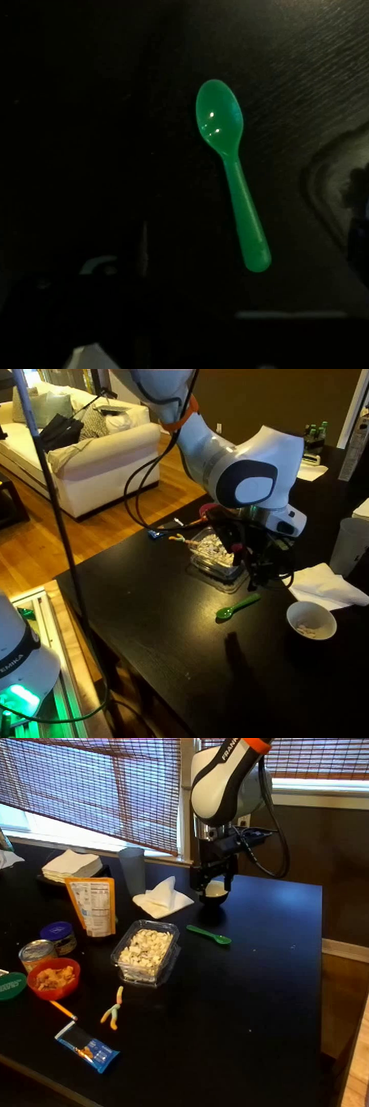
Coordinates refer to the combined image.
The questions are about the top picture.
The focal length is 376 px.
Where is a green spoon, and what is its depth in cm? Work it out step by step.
Position in the image: (241, 190)
Opposite edges: (210, 80), (257, 272)
Size in the image = √((257 − 210)² + (272 − 80)²) = 198 px
True size ≈ 15.8 cm
Distance from the camera = focal length × true size ÷ size in the image = 376 × 15.8 ÷ 198 = 30.0 cm
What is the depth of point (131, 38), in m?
0.270
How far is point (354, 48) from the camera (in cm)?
27.0
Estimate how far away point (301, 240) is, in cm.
30.7
